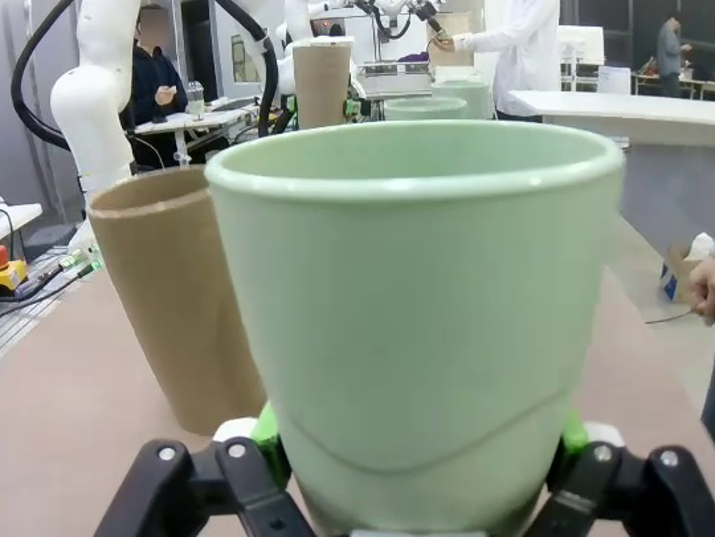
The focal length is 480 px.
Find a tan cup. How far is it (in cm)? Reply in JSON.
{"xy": [323, 62], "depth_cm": 63.1}
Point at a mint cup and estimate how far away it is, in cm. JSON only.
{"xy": [413, 261], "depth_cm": 6.0}
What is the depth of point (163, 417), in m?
0.30
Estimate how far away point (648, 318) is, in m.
1.84
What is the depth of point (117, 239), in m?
0.22
